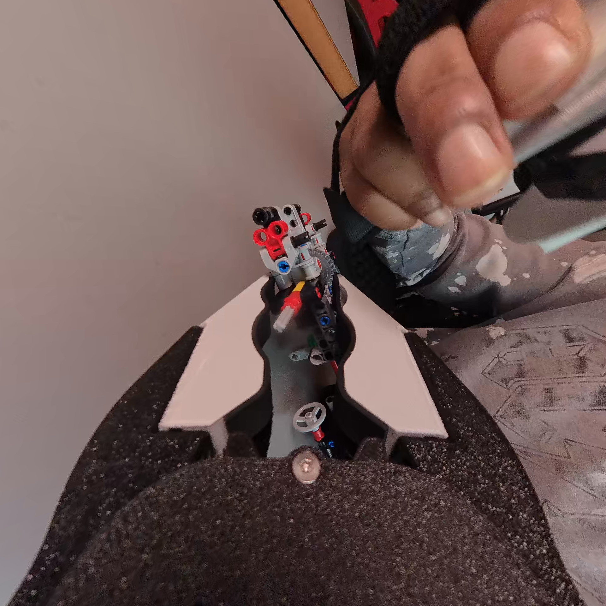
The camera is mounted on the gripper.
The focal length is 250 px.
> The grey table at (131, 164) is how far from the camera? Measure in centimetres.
About 13.0 centimetres.
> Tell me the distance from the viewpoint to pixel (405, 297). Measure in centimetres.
About 44.7 centimetres.
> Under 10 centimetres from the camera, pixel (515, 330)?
No.
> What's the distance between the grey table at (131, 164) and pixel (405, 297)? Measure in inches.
About 16.5 inches.
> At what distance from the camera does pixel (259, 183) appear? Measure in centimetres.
About 21.0 centimetres.
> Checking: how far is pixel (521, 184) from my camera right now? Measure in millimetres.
About 104 millimetres.
